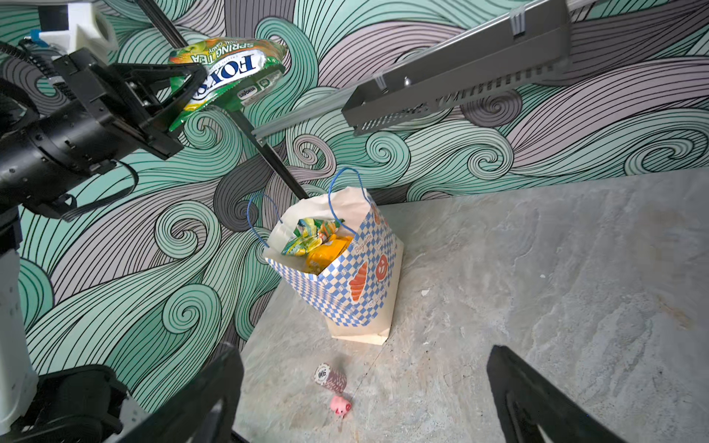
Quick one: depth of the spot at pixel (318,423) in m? 0.536m.
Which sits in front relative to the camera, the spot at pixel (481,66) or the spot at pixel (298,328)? Pretty sure it's the spot at pixel (481,66).
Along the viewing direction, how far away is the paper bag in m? 0.461m or so.
